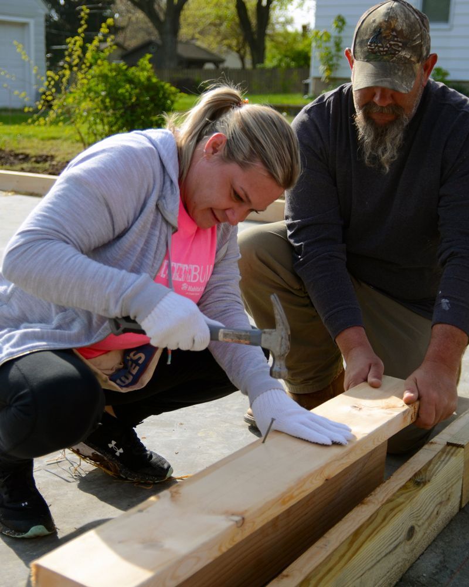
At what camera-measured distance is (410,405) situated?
7.50ft

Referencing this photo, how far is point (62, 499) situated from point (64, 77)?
8.59m

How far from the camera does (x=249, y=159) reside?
207 cm

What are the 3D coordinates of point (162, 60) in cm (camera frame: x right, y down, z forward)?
(-383, -1229, 3753)

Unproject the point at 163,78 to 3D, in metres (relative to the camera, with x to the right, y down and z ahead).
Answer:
(-3.08, -9.38, 30.97)

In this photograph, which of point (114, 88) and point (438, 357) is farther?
point (114, 88)

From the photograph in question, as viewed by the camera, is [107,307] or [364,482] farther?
[364,482]

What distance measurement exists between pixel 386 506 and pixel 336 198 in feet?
4.55

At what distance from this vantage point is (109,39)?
968 centimetres

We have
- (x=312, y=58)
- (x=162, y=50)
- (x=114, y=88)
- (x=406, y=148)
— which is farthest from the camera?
(x=162, y=50)

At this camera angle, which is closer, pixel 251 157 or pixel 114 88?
pixel 251 157

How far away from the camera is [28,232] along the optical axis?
1893mm

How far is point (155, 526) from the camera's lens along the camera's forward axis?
1438 mm

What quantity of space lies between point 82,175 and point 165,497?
0.91m

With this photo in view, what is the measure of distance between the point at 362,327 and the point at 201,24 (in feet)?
160

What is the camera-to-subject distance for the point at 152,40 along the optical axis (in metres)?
43.8

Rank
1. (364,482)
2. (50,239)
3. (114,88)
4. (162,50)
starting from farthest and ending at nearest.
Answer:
(162,50) > (114,88) > (364,482) > (50,239)

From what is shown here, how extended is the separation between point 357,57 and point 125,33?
5210 cm

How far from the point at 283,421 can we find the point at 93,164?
35.7 inches

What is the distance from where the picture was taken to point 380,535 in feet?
6.39

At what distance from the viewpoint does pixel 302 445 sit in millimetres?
1933

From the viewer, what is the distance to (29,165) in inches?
368

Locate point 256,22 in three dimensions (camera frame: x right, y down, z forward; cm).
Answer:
(125, -1542, 4044)
